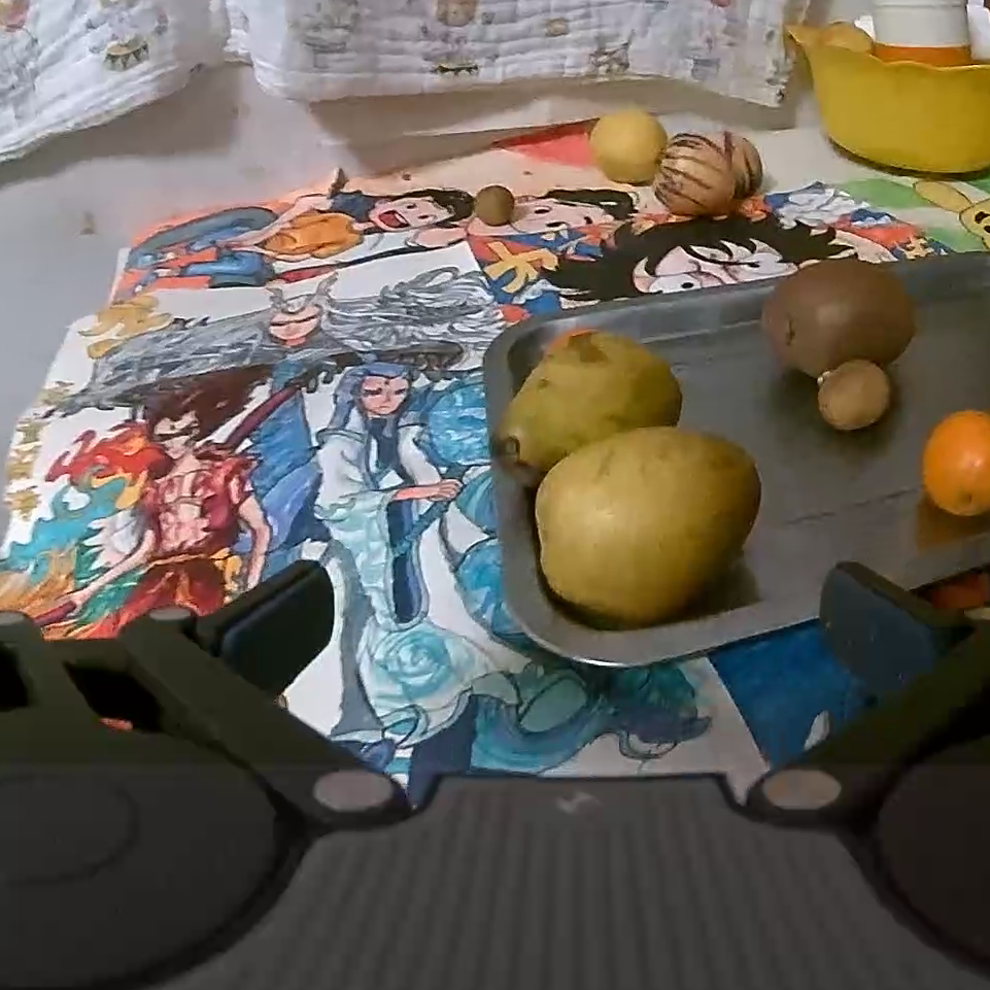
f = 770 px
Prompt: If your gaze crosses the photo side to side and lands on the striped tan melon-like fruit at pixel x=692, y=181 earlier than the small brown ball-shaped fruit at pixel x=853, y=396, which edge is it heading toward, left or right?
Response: right

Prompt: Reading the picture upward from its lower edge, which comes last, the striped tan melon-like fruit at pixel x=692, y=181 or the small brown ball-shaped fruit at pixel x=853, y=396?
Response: the striped tan melon-like fruit

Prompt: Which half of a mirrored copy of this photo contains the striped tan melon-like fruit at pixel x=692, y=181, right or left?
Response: left

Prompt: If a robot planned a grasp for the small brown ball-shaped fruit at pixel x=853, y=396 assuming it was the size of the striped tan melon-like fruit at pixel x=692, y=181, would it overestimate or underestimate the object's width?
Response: overestimate

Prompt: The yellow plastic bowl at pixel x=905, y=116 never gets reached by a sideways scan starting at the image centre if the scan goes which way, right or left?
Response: left

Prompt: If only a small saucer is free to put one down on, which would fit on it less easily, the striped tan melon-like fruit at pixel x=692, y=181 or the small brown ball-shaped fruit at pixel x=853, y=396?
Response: the striped tan melon-like fruit

